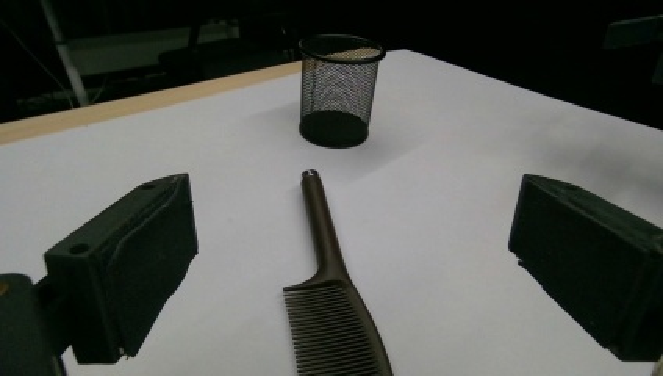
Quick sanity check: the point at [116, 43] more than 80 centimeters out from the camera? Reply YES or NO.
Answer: YES
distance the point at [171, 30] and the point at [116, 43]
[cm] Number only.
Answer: 22.6
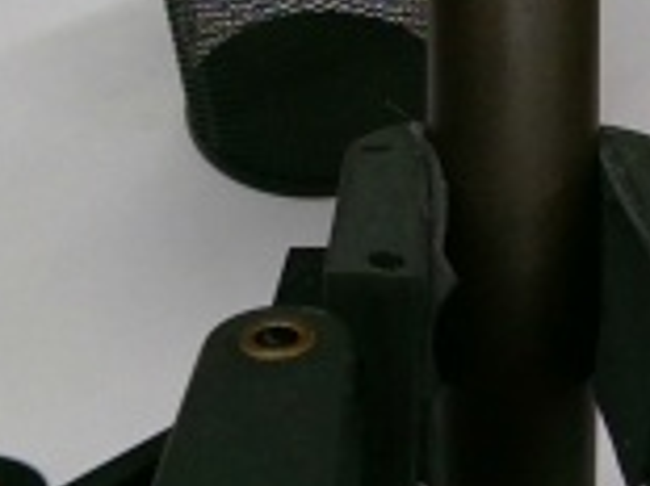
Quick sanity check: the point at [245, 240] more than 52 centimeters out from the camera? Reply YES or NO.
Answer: NO
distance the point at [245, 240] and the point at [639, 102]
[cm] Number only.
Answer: 13.4
